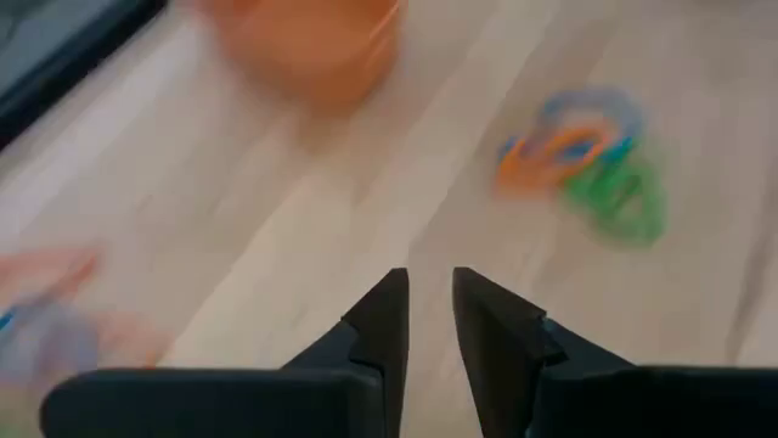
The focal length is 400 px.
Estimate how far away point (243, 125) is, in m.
0.295
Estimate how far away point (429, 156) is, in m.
0.283
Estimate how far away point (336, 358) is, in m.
0.060
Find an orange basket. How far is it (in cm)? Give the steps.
Location: (314, 44)
Edges: (230, 55), (396, 55)
Span in pixels = 396 − 230 = 166 px
Actual span ≈ 12.1 cm
Distance from the camera = focal length × actual span / span in pixels = 400 × 12.1 / 166 = 29.2 cm
